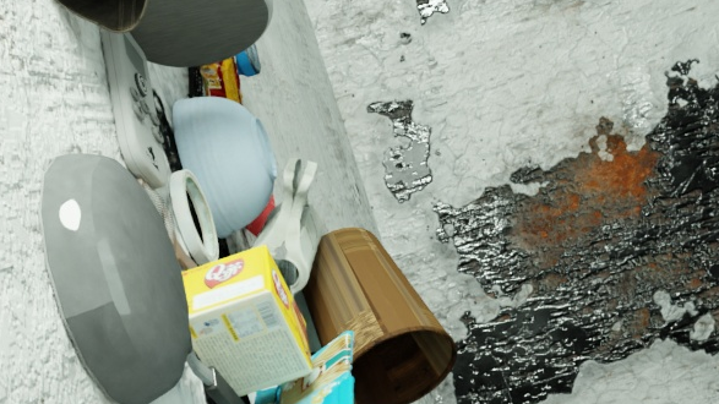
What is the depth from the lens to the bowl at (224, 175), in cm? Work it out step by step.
Opposite edges: (178, 99), (243, 229)
True span across the view ~ 14.8 cm
Span in pixels = sqrt((243 - 178)**2 + (229 - 99)**2) = 145 px
Focal length ~ 1120 px
Depth = focal length * true span / span in pixels = 1120 * 14.8 / 145 = 114.3 cm
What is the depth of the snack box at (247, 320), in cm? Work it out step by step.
Opposite edges: (225, 257), (268, 388)
True span across the view ~ 11.6 cm
Span in pixels = sqrt((268 - 225)**2 + (388 - 257)**2) = 138 px
Depth = focal length * true span / span in pixels = 1120 * 11.6 / 138 = 94.1 cm
